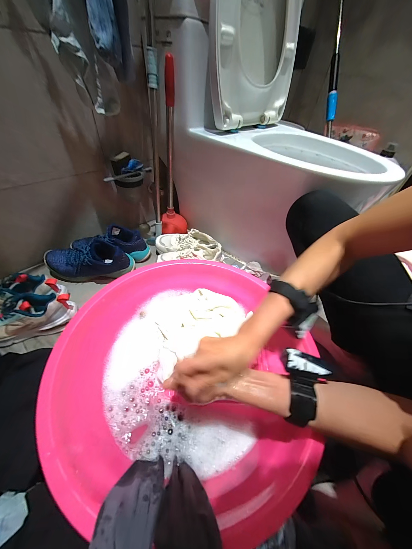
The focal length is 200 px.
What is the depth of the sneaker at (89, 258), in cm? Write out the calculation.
Edge pixels: (46, 266), (132, 257)
Actual span across the line of sight ≈ 28.8 cm
Apparent span = sqrt((132 - 46)^2 + (266 - 257)^2) = 86 px
Depth = focal length * actual span / apparent span = 200 * 28.8 / 86 = 67.0 cm
